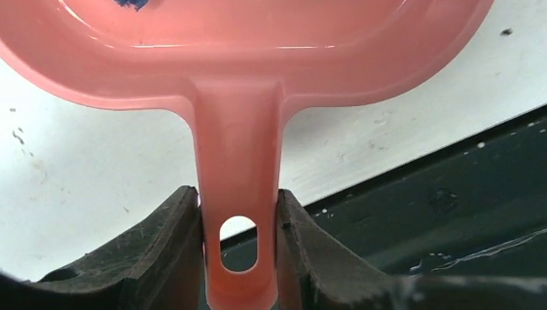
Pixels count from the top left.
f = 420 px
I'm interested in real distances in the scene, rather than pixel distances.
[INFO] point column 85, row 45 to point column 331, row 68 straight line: 79 mm.
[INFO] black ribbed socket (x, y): No black ribbed socket visible.
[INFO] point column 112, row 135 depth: 225 mm.
